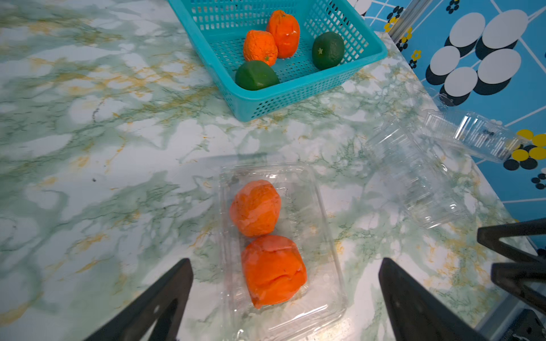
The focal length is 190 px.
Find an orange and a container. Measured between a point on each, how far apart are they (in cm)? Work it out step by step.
Orange: at (273, 266), depth ≈ 19.7 cm
Container: at (317, 306), depth ≈ 25.5 cm
Difference across the image ≈ 9.6 cm
Depth difference = 25.5 − 19.7 = 5.8 cm
Straight-line distance = √(difference across the image² + depth difference²) = √(9.6² + 5.8²) = 11.2 cm
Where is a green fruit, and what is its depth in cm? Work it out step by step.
Pixel: (328, 46)
Edge pixels: (312, 54), (344, 46)
Size in pixels = √((344 − 312)² + (54 − 46)²) = 33 px
Actual size ≈ 6.9 cm
Depth = focal length × actual size ÷ size in pixels = 190 × 6.9 ÷ 33 = 39.7 cm
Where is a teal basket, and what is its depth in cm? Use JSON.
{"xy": [217, 22], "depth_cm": 36.5}
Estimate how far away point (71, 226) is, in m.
0.209
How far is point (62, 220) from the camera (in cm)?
20.8
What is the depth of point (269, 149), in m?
0.329
